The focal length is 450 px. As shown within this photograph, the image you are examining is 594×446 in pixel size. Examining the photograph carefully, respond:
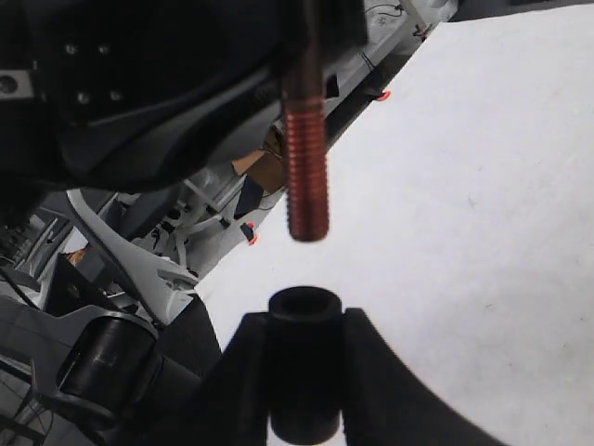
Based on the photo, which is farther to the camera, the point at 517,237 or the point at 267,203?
the point at 267,203

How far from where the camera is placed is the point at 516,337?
32.6 centimetres

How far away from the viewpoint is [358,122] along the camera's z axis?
72.2cm

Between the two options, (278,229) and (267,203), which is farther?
(267,203)

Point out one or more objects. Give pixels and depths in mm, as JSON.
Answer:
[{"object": "sleeve", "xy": [303, 357], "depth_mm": 101}]

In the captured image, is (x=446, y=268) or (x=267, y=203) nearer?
(x=446, y=268)

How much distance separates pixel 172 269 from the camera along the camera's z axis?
66.27 inches

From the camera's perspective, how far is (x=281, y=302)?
4.30 inches

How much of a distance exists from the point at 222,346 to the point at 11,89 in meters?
0.474

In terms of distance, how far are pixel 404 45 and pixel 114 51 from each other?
99.10 inches

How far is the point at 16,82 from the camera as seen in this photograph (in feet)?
0.468

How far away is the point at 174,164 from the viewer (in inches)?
5.59

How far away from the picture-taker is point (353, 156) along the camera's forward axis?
66.2cm

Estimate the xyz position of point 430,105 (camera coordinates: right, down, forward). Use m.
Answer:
(0.173, -0.130, 0.610)

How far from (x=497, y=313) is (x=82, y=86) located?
32.5cm

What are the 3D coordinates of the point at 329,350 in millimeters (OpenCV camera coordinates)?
(6, 33, 102)

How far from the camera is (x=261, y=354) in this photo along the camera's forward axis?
0.093 metres
